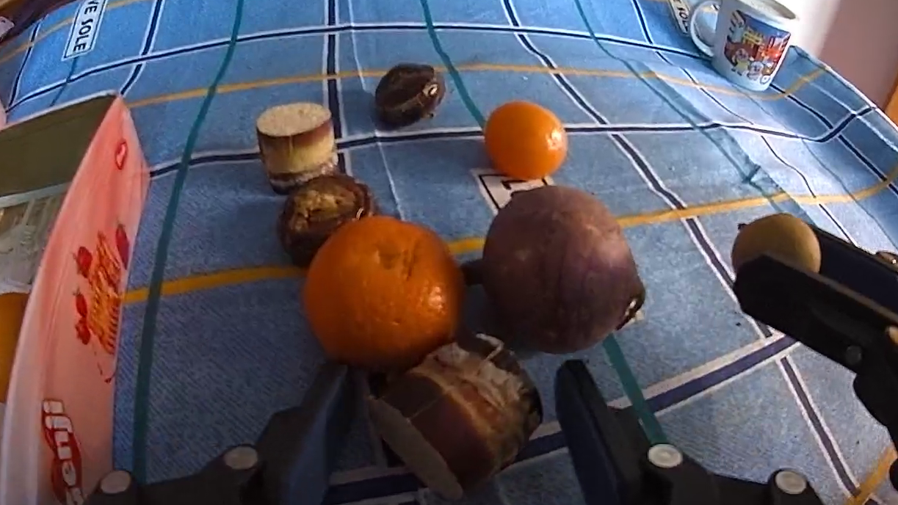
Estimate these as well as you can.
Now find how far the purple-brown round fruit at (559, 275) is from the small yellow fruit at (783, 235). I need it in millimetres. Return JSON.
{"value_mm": 64}
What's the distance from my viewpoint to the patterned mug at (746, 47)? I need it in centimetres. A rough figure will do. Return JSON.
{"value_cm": 35}
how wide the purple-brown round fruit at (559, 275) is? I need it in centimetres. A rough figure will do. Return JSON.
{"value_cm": 4}
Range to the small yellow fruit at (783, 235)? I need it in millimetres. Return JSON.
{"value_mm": 97}
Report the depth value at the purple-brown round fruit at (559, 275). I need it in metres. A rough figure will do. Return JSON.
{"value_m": 0.11}
